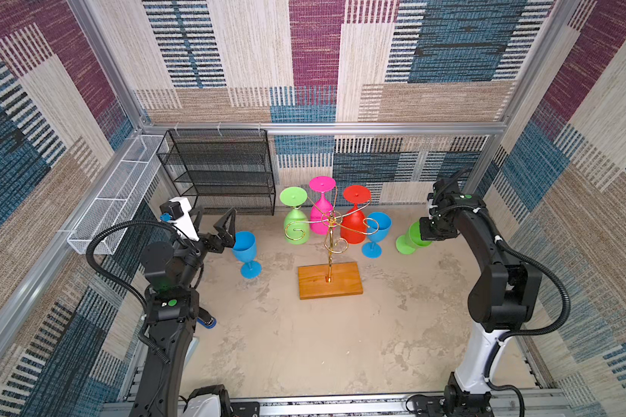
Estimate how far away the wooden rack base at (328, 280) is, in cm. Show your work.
Opposite edges: (297, 283), (360, 277)
Real span ≈ 22.0 cm
Apparent span = sqrt((360 - 297)^2 + (283 - 277)^2) = 63 px
Focal length ≈ 290 px
Distance from the camera = focal length * real span / apparent span = 290 * 22.0 / 63 = 101.3 cm
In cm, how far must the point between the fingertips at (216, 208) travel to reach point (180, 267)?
18.5
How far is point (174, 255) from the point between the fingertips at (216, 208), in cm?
19.5
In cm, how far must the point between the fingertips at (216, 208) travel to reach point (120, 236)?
25.3
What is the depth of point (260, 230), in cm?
116.8
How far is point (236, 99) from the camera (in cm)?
89.5
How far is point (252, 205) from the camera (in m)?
1.24
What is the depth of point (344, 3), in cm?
70.7
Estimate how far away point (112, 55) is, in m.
0.79
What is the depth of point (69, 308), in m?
0.68
